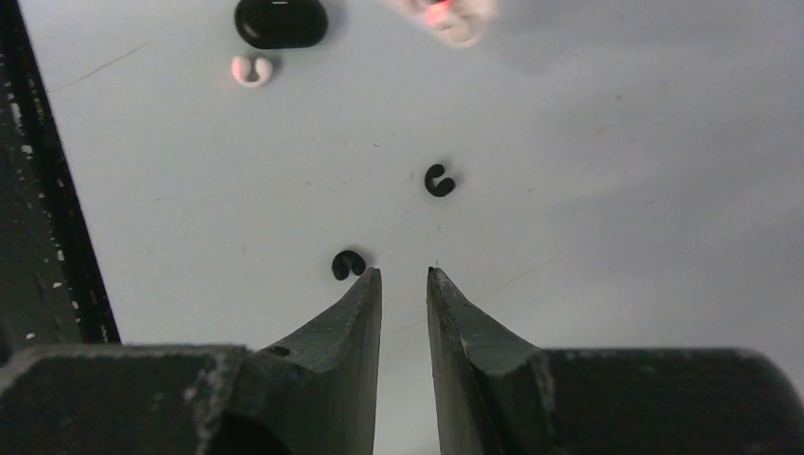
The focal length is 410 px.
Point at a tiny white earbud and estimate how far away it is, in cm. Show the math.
Pixel: (241, 63)
Endpoints: (231, 71), (270, 73)
Size in the image = sqrt((270 - 231)^2 + (73 - 71)^2) = 39 px
Real size ≈ 2.8 cm
Depth = focal length * real size / size in the image = 410 * 2.8 / 39 = 29.4 cm
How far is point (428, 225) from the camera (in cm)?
34.3
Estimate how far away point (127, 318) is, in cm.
29.7
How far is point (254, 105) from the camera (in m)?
0.31
